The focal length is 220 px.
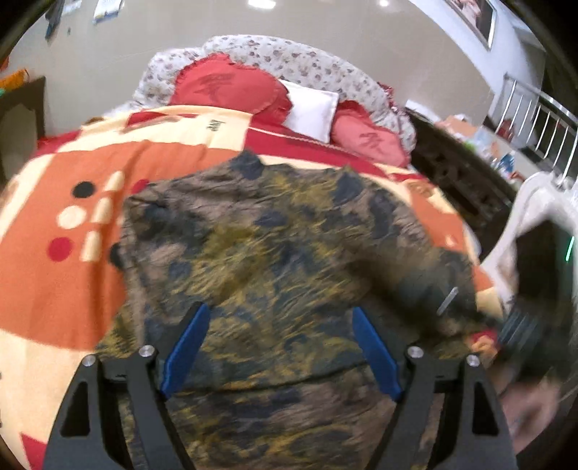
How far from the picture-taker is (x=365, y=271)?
22.0 cm

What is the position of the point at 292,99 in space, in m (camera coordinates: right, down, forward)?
(0.041, -0.509, 0.643)

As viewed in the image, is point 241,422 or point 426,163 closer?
point 241,422

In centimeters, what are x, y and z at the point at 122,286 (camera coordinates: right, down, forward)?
(-12.6, 3.2, 14.2)

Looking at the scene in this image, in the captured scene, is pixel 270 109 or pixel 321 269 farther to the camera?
pixel 270 109

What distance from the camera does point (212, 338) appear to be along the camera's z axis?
0.455 feet

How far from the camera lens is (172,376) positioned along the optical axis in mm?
62

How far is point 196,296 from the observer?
0.158 m

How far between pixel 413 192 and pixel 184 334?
18.09 inches

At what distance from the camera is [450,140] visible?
2.766ft

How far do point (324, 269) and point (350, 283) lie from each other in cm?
3.0

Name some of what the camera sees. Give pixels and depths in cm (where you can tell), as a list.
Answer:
- dark floral garment [275, 253]: 20.7 cm
- pillows [231, 87]: 53.7 cm
- bed [54, 282]

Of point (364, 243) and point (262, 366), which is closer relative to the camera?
point (262, 366)

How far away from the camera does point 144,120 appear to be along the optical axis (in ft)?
1.026

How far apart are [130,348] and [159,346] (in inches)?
3.09

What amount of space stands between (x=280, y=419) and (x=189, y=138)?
1.094 ft

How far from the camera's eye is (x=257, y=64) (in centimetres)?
63.7

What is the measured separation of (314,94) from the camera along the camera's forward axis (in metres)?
0.691
